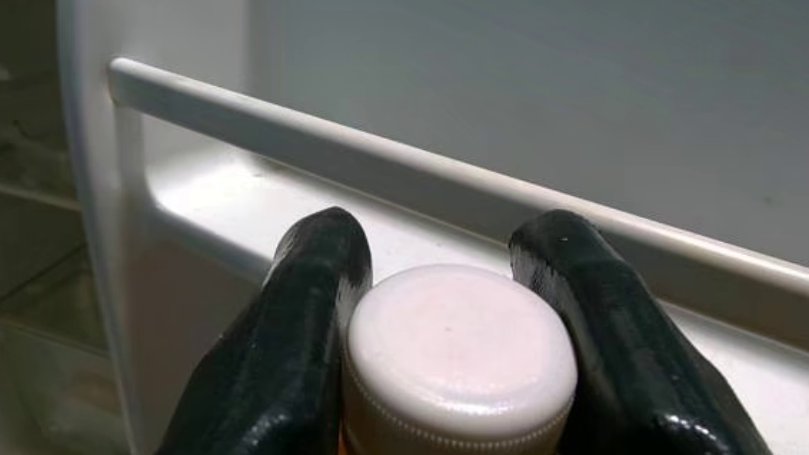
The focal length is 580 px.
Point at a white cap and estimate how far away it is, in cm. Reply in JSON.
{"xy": [460, 368], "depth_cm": 6.5}
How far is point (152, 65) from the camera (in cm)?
19.3
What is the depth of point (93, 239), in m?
0.21
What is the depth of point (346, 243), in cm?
8.6
